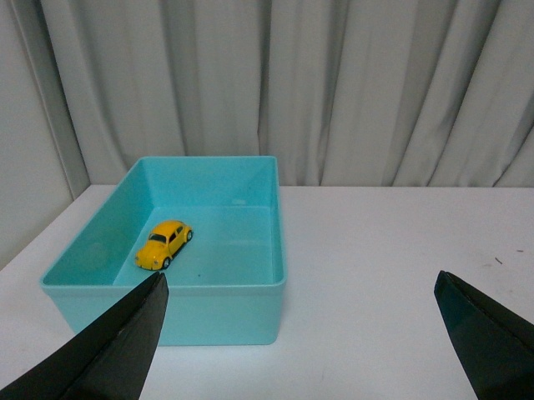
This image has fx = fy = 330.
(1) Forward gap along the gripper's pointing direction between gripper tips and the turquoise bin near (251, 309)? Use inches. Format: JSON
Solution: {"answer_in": 6.2}
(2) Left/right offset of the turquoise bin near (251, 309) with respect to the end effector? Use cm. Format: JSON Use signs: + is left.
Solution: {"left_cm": 2.4}
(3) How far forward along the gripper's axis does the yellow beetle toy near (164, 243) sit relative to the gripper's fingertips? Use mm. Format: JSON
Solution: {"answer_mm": 291}
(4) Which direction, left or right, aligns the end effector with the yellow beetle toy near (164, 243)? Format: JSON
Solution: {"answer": "left"}
